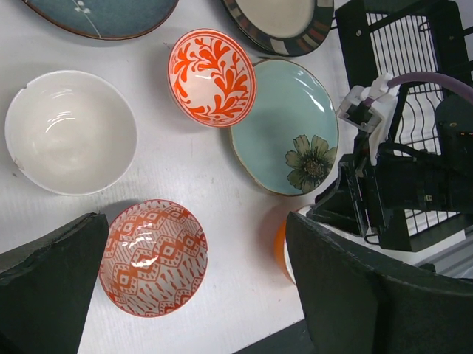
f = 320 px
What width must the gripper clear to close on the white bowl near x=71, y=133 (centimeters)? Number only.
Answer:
11.4
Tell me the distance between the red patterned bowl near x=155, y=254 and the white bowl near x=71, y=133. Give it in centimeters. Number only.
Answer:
16.2
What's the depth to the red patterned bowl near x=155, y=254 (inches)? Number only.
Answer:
14.4
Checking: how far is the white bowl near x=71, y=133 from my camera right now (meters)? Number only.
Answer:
0.337
